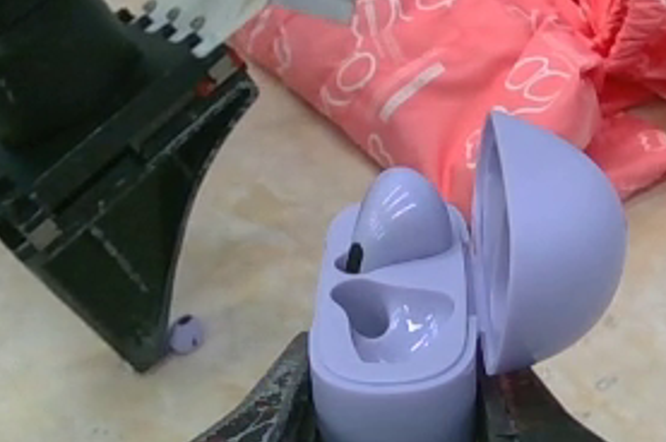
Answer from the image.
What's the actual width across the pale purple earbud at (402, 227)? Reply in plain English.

About 1.3 cm across.

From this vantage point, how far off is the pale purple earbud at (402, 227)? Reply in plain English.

The depth is 12.7 cm.

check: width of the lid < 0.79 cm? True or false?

False

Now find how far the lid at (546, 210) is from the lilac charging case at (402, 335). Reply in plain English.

Best guess: 2.4 cm.

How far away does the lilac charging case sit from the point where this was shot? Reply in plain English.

That's 11.7 cm.

